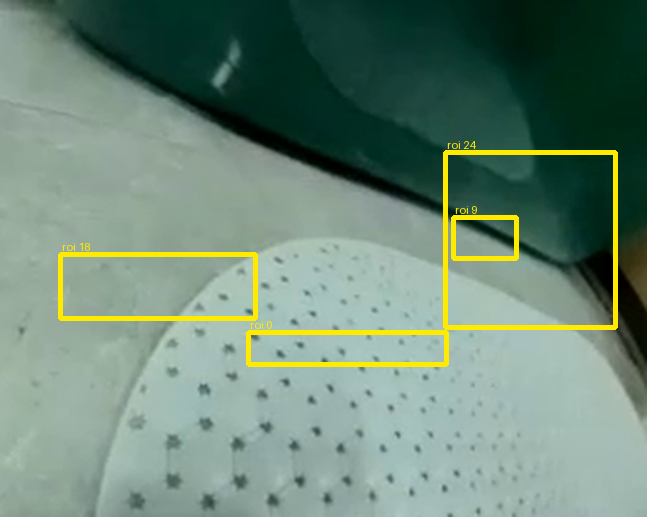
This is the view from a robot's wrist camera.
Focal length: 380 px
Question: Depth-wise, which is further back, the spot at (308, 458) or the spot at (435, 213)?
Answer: The spot at (435, 213)

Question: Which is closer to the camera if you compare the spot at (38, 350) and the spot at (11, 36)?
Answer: The spot at (38, 350)

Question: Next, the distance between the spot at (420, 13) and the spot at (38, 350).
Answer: Around 270 mm

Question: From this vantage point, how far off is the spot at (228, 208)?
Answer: Around 207 mm

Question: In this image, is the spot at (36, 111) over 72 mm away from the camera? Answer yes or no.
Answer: Yes

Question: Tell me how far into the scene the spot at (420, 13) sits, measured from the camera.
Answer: Around 228 mm

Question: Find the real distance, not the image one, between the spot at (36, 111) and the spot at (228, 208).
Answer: Around 127 mm

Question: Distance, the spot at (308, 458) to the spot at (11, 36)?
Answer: Around 367 mm

